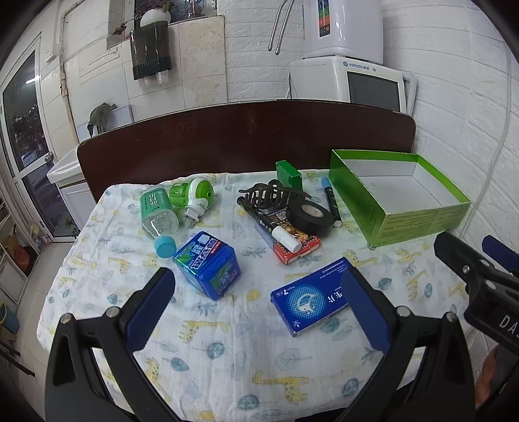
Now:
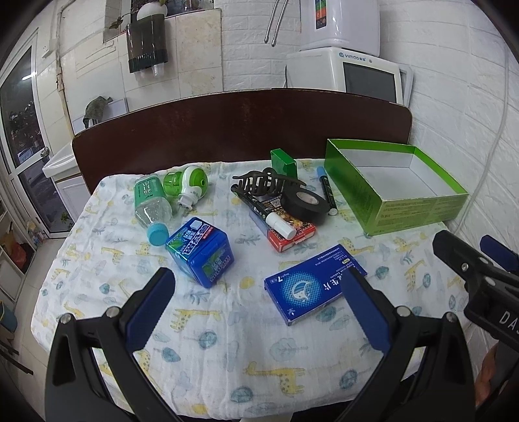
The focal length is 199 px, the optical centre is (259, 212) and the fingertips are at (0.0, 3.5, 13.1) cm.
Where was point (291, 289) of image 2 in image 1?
[296, 302]
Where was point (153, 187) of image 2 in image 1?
[159, 199]
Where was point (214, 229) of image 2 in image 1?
[222, 243]
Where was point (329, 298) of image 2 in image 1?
[333, 310]
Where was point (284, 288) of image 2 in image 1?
[289, 301]
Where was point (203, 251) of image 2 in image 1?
[211, 266]
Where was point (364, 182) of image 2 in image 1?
[368, 194]
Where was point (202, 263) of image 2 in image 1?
[210, 277]
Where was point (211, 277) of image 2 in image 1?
[219, 289]
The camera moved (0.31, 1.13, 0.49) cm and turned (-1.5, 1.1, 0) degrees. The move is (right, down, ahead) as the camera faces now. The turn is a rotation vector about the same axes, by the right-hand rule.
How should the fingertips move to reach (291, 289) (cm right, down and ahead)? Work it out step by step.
Same point in image 1: (296, 302)
Lens distortion: small
Without the rotation = (296, 302) rotated by (1.5, -1.1, 0) degrees = (292, 296)
Parallax in y = 296 - 289 = 7 px, too small to triangulate
Estimated depth ≈ 19.2 cm
Right of the camera ≈ 3.2 cm
Down from the camera ≈ 8.0 cm
From the fingertips = (right, down, depth) - fingertips = (3.2, 8.0, 19.2) - (0.0, 3.5, 13.1) = (3.2, 4.5, 6.1) cm
Between the fingers? no
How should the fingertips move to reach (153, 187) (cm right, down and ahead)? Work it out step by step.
Same point in image 1: (159, 199)
Lens distortion: too large to triangulate
Estimated depth ≈ 29.0 cm
Right of the camera ≈ -17.4 cm
Down from the camera ≈ -4.0 cm
From the fingertips = (right, down, depth) - fingertips = (-17.4, -4.0, 29.0) - (0.0, 3.5, 13.1) = (-17.4, -7.5, 15.9) cm
Between the fingers? no
